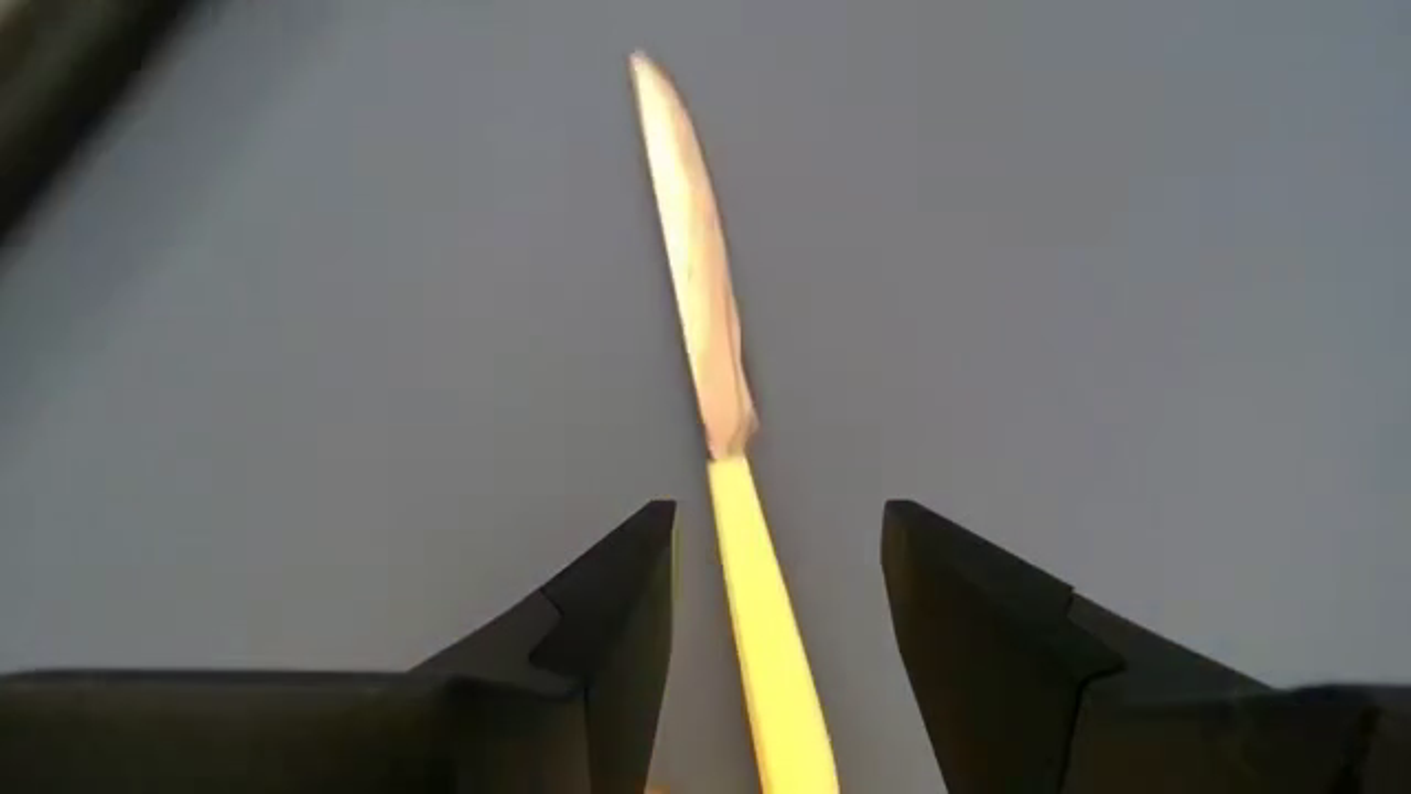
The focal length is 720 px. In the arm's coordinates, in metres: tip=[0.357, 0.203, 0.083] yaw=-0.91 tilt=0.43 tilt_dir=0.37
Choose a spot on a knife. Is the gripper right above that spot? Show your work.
Knife: at (722, 442)
Spot straight below the gripper: (714, 495)
Error right in the picture ≈ 0.003 m
Error up in the picture ≈ 0.014 m
Picture right, in the arm's axes = (cos(yaw), sin(yaw)) = (cos(-0.91), sin(-0.91)) = (0.614, -0.790)
Picture up, in the arm's axes = (-sin(yaw), cos(yaw)) = (0.790, 0.614)
Move = error right × picture right + error up × picture up = 0.003 × (0.614, -0.790) + 0.014 × (0.790, 0.614) = (0.013, 0.006) m
Goal = tip + move = (0.357, 0.203) + (0.013, 0.006) = (0.370, 0.209) m
Length of the move = √(0.013² + 0.006²) = 0.014 m
Lined up (within 0.02 m)? 0.014 < 0.02, so yes
